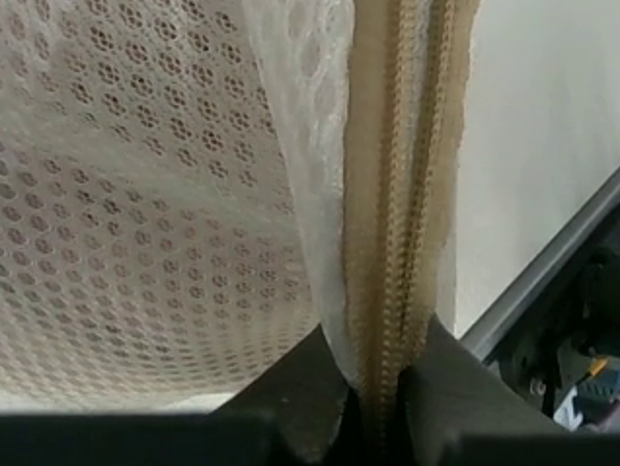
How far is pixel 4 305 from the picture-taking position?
0.521 feet

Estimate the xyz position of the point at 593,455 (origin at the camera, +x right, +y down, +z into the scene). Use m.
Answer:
(0.013, 0.010, 0.033)

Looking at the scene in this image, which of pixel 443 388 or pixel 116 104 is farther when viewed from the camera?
pixel 116 104

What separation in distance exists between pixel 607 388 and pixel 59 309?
1.470 ft

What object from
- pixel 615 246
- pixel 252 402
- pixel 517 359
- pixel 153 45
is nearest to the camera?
pixel 252 402

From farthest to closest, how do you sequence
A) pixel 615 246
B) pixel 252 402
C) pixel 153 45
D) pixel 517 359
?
pixel 615 246
pixel 517 359
pixel 153 45
pixel 252 402

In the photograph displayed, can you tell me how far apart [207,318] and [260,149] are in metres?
0.039

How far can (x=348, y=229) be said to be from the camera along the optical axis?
9.0 cm

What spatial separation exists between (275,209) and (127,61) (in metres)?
0.038

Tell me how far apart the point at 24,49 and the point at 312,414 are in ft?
0.287

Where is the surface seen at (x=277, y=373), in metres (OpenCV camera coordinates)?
(-0.004, 0.017, 0.095)

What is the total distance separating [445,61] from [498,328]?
33.3cm

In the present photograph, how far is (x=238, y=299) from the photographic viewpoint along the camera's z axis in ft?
0.513

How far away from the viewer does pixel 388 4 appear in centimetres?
9.0

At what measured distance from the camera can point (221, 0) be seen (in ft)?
0.411

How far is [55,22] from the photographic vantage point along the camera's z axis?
13.2cm

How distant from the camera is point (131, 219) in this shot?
0.153 metres

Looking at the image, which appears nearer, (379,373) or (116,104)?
(379,373)

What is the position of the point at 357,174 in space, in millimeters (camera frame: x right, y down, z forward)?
(6, -7, 90)

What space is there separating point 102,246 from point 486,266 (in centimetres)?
27.8

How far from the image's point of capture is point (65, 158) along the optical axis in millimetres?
146

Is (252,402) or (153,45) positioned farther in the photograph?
(153,45)

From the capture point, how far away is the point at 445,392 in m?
0.086
